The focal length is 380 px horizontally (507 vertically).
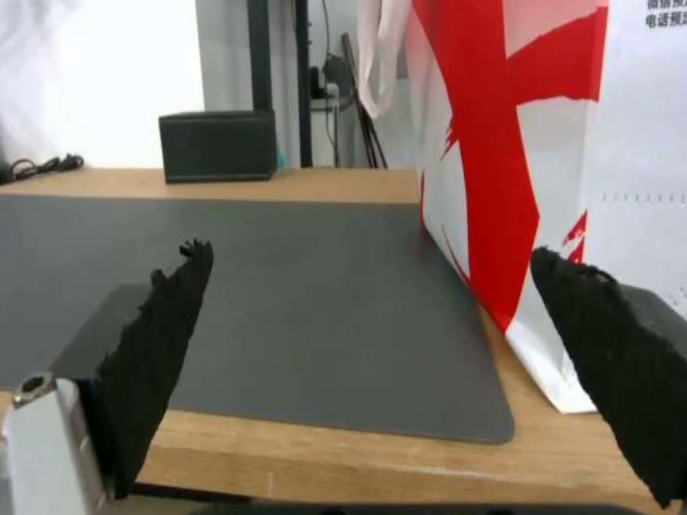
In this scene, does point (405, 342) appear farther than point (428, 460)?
Yes

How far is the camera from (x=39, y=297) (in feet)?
1.175

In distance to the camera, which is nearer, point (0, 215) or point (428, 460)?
point (428, 460)

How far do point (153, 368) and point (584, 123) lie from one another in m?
0.198

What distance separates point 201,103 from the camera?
0.848 meters

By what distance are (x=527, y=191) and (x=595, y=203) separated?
0.034 meters

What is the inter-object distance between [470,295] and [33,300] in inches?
15.80

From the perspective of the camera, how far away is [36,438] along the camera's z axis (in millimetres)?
66

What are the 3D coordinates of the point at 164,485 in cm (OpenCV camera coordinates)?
(-10.5, 10.0, 22.2)

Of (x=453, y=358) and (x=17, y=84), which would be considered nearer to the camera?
(x=453, y=358)

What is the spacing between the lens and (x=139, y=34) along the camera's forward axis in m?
0.819

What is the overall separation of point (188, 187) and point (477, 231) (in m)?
0.584

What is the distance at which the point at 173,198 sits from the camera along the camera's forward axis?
2.096ft

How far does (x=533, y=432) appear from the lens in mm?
205

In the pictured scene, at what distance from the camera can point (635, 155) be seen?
0.610ft

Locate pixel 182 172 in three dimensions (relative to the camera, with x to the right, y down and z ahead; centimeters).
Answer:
(-30.7, -12.2, 72.5)

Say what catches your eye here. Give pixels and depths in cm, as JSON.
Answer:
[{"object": "bag", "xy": [525, 131], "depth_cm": 21.3}, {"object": "black tissue box", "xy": [217, 146], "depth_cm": 71.5}, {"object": "dark grey mat", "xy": [276, 302], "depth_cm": 33.1}]

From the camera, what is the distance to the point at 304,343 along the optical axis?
0.281 metres
